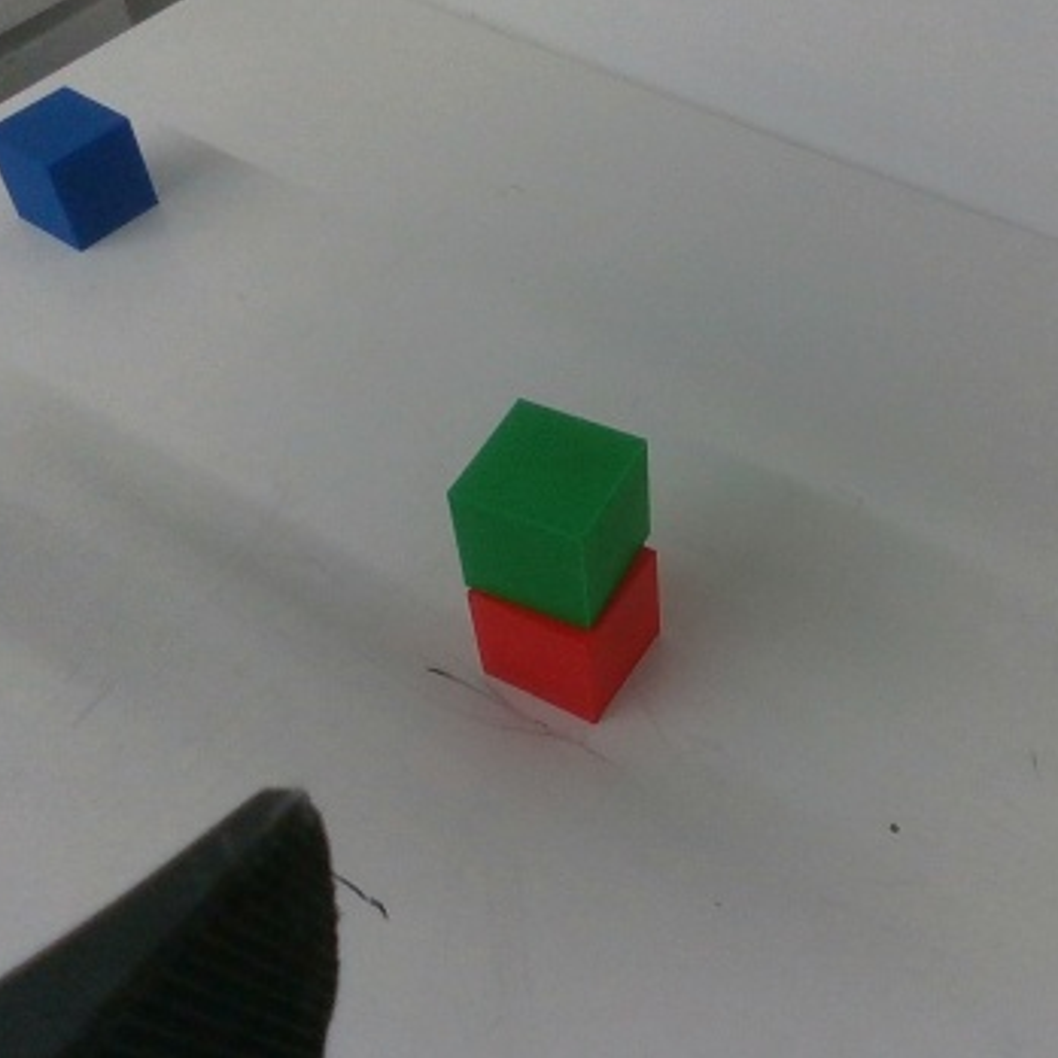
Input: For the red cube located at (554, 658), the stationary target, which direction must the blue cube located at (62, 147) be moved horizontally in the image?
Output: right
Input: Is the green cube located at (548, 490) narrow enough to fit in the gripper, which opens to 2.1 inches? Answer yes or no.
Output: no
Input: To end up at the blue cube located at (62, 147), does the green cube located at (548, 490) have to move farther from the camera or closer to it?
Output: farther
